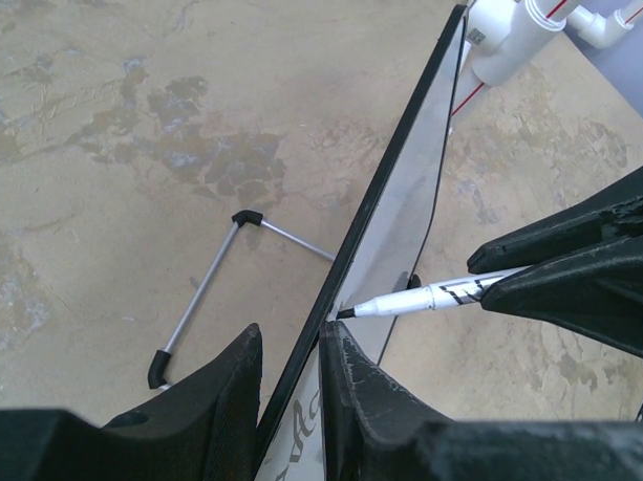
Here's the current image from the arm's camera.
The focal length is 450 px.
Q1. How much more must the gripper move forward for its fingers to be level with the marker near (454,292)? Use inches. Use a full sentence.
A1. Only counting the approach direction, the marker near (454,292) is forward of the fingertip plane by 0.7 inches.

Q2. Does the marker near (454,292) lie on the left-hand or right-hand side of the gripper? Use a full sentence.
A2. Aligning the TCP with the marker near (454,292) requires a shift to the right.

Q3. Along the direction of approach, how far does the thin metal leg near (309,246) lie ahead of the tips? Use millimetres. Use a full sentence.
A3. Depth-wise, along the approach, the thin metal leg near (309,246) lies in front of the fingers by 182 millimetres.

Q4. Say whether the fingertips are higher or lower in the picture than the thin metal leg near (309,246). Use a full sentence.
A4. In the picture, the fingertips appear lower than the thin metal leg near (309,246).

